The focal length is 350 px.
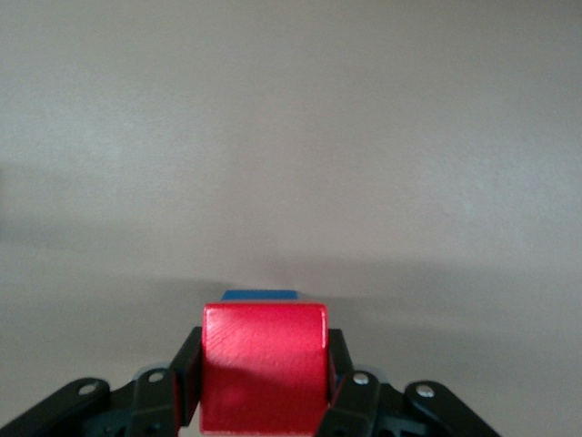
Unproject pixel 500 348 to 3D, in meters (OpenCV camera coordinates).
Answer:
(0.151, 0.094, 0.255)

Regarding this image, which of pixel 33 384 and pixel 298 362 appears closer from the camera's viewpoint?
pixel 298 362

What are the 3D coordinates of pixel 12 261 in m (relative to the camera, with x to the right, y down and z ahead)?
(-0.189, 0.028, 0.234)

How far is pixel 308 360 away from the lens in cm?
13.8

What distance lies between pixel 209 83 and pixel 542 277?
0.899ft

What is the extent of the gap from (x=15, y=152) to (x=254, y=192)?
16.0cm

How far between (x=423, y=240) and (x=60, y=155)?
25.5 cm

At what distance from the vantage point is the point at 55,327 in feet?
0.779

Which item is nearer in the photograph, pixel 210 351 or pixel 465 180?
pixel 210 351

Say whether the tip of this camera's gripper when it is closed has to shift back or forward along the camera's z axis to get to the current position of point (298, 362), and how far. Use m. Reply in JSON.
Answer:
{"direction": "back", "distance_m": 0.026}

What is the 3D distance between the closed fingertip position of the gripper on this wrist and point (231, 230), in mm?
99

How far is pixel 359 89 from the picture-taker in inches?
9.54

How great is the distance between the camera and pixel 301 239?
24.4 centimetres

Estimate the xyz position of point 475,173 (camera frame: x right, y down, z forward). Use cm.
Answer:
(12.9, -3.3, 24.9)

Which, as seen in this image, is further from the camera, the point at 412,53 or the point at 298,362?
the point at 412,53

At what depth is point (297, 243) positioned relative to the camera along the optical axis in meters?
0.244

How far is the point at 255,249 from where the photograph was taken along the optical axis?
0.243 metres

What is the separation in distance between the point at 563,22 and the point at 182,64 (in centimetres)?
26.8

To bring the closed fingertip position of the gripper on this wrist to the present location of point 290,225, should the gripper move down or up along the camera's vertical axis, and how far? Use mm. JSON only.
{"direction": "up", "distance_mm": 56}

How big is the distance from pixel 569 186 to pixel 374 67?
0.544 ft

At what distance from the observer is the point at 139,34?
0.233m

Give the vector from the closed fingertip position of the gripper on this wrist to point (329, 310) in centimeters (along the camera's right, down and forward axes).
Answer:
(3.6, 0.4, 8.3)

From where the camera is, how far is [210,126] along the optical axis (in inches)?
9.37

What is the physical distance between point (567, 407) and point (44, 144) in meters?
0.416

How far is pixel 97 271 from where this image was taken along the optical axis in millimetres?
238
